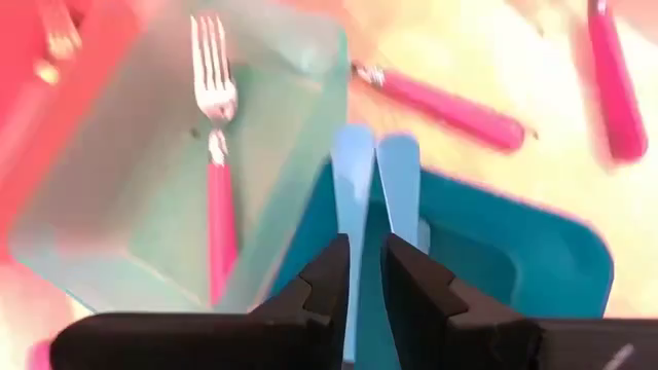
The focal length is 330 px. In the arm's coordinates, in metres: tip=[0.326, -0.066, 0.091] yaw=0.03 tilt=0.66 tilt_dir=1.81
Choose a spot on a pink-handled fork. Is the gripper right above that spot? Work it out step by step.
Pink-handled fork: at (216, 195)
Spot straight below the gripper: (375, 266)
Gap right in the image ≈ -0.100 m
Gap up in the image ≈ 0.044 m
Image right, in the arm's axes = (cos(yaw), sin(yaw)) = (cos(0.03), sin(0.03)) = (1.000, 0.030)
Image up, in the arm's axes = (-sin(yaw), cos(yaw)) = (-0.030, 1.000)
Move = gap right × image right + gap up × image up = -0.100 × (1.000, 0.030) + 0.044 × (-0.030, 1.000) = (-0.101, 0.041) m
New position = tip + move = (0.326, -0.066) + (-0.101, 0.041) = (0.225, -0.025) m
Distance to move = √((-0.101)² + 0.041²) = 0.109 m
Lined up (within 0.02 m)? 0.109 ≥ 0.02, so no
